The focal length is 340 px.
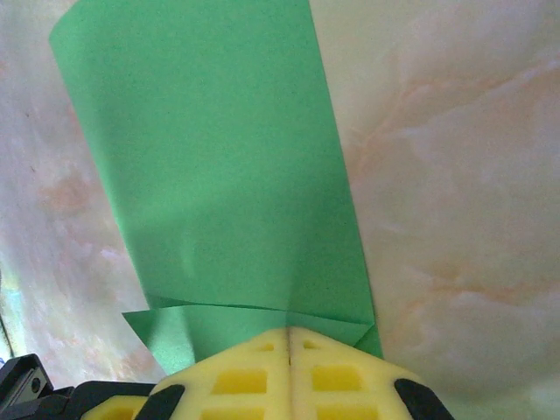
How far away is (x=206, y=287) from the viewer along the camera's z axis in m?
0.11

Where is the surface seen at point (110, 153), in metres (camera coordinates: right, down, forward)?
(-0.063, -0.021, 0.125)

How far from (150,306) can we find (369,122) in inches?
4.70

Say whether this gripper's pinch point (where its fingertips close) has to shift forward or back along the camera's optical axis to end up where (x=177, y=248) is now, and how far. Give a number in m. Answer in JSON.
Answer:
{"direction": "forward", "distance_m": 0.023}

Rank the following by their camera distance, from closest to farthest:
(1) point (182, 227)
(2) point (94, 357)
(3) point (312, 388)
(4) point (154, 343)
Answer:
(3) point (312, 388) → (1) point (182, 227) → (4) point (154, 343) → (2) point (94, 357)

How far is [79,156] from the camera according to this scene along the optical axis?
0.463 ft

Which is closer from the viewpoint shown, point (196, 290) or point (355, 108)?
point (355, 108)

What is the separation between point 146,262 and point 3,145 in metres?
0.14

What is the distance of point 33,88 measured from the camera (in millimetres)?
148

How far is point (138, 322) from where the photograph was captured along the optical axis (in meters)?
0.14

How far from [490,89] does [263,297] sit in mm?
72

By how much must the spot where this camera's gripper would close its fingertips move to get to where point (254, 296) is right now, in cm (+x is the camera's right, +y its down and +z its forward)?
(-1.0, -1.2, 0.6)

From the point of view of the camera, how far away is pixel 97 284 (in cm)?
17.1

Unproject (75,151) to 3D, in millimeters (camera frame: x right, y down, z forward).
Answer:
(-87, -25, 141)

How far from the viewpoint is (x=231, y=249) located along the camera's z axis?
0.324 feet

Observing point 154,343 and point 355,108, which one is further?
point 154,343

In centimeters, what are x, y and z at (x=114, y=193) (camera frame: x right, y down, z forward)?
(-6.5, -0.7, 13.2)

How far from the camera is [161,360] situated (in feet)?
0.47

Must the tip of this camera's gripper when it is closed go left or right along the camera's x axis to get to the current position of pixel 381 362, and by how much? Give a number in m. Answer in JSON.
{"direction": "right", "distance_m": 0.019}

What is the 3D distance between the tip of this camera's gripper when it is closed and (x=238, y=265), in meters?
0.03

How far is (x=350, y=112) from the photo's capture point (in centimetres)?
6.6

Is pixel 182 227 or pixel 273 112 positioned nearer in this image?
pixel 273 112

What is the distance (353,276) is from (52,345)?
291 mm

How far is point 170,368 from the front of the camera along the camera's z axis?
0.14 metres

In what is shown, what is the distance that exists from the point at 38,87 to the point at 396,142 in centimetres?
15.6

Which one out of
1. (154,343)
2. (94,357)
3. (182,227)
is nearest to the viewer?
(182,227)
